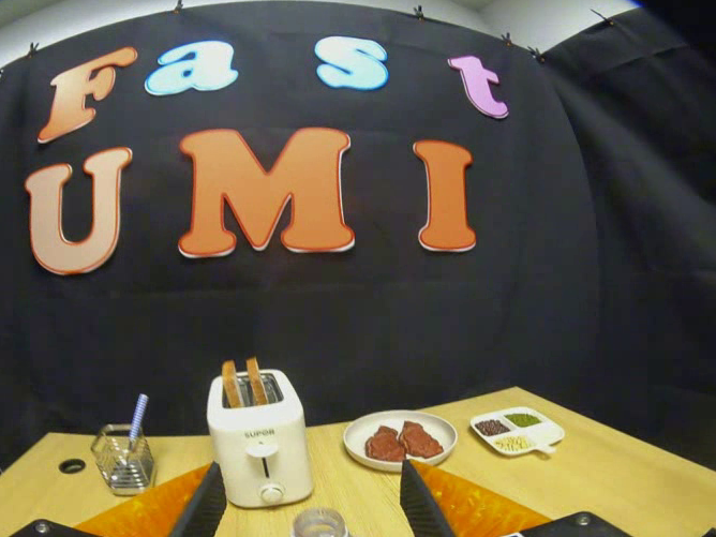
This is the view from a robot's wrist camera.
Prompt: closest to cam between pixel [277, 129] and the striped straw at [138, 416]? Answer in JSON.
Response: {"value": "striped straw at [138, 416]"}

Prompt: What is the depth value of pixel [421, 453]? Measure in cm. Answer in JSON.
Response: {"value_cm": 44.6}

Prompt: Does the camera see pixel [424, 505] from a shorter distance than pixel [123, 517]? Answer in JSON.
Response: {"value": false}

